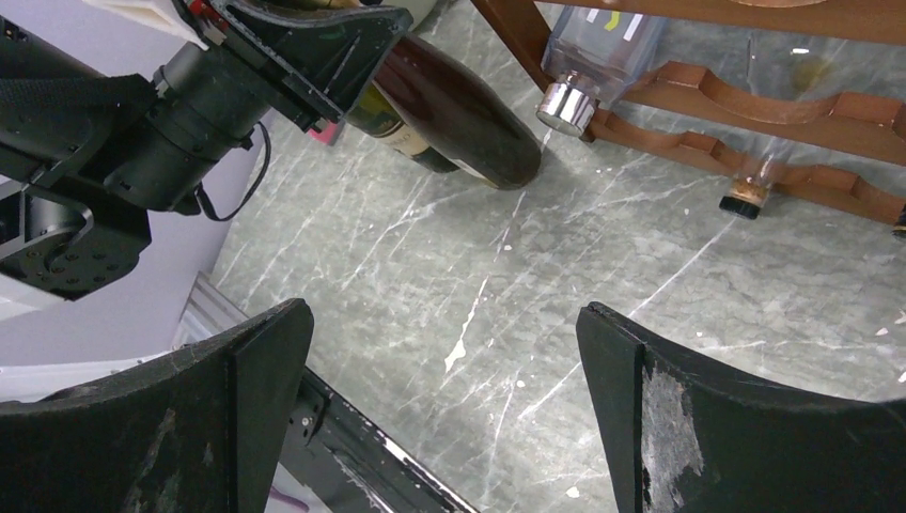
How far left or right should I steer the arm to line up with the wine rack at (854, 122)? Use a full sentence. The horizontal offset in the image from the tool tip to the wine rack at (854, 122) is 21.2 cm to the right.
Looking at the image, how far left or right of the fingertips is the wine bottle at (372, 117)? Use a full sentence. The side offset from the fingertips to the wine bottle at (372, 117) works out to 7.9 cm to the left.
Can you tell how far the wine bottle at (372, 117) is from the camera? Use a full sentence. The z-distance from the camera to the wine bottle at (372, 117) is 43.5 cm.
